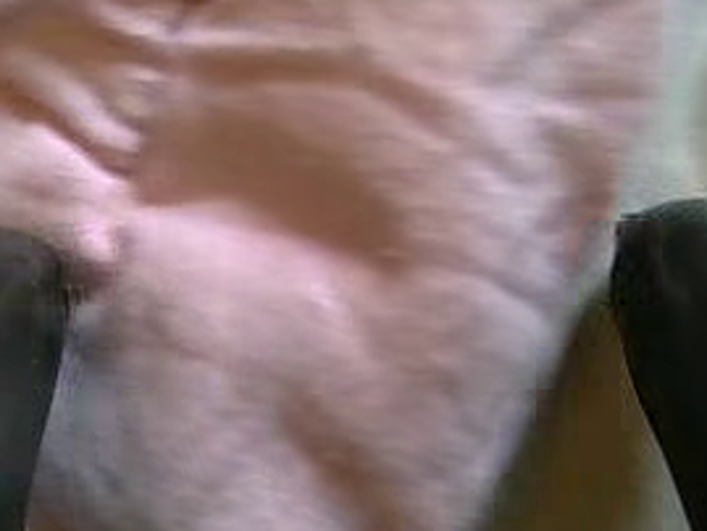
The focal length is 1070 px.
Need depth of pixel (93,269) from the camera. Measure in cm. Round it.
10 cm

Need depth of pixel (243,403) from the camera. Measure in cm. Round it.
9 cm

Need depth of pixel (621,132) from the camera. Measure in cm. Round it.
10 cm

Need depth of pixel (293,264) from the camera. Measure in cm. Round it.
10 cm

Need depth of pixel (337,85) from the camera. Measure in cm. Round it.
10 cm

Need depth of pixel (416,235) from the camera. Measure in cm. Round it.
9 cm

